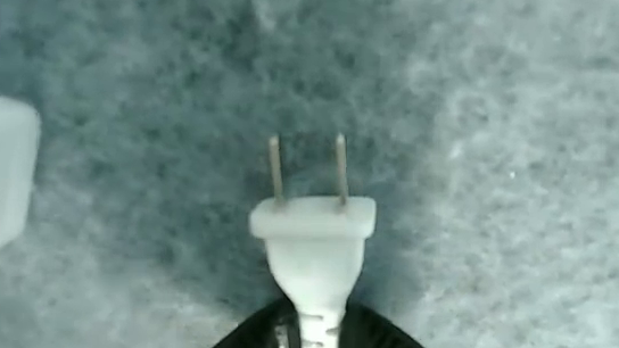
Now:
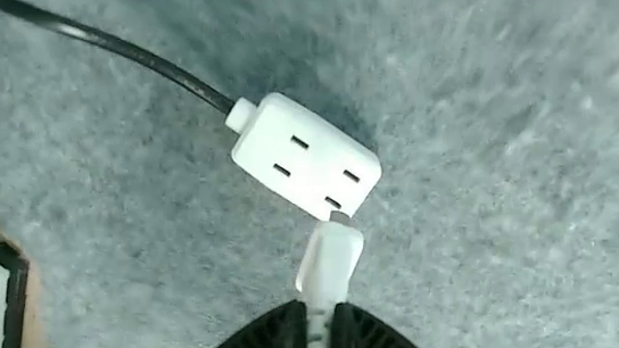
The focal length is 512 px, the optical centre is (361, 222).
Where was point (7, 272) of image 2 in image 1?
out of view
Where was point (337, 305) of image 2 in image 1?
moved
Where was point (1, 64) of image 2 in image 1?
out of view
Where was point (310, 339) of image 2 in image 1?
moved
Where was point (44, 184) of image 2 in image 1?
out of view
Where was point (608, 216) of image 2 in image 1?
[529, 99]
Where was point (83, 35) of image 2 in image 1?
out of view
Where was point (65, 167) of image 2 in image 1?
out of view
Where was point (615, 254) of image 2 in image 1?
[565, 174]
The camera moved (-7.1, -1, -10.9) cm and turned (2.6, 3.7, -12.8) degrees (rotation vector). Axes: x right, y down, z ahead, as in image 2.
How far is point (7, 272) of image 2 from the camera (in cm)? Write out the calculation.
Same point in image 1: out of view, so can't triangulate
Estimated depth ≈ 21.2 cm
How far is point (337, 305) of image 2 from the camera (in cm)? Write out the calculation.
Same point in image 1: it moved, so can't triangulate
Estimated depth ≈ 12.6 cm
